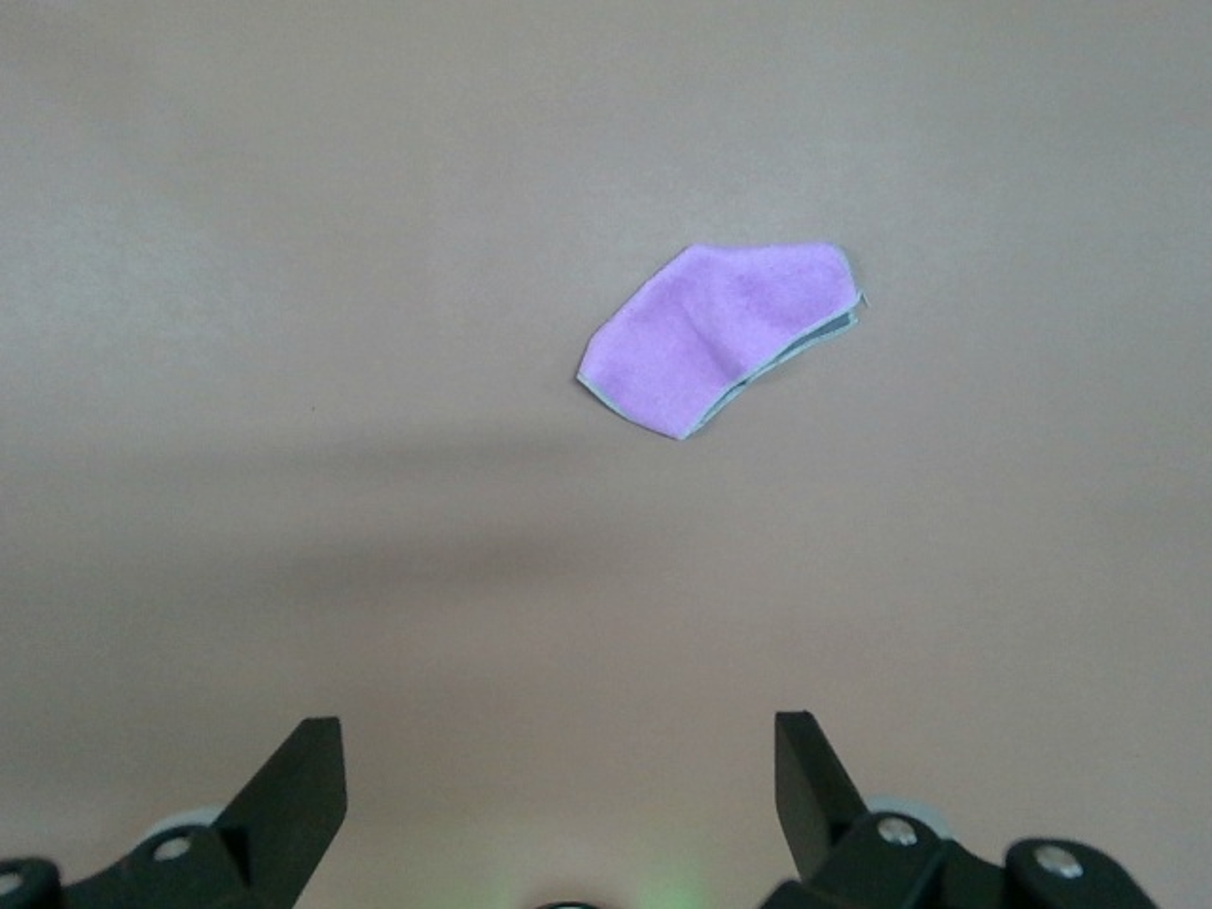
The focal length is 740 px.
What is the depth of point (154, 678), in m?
0.67
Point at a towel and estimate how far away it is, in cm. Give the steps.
Position in the image: (718, 338)
Edges: (601, 401), (829, 244)
Apparent size = sqrt((829 - 601)^2 + (401 - 244)^2) = 277 px
Real size ≈ 22.7 cm
Depth = focal length * real size / apparent size = 740 * 22.7 / 277 = 60.6 cm
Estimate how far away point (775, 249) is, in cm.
60.0
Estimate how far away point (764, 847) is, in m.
0.70
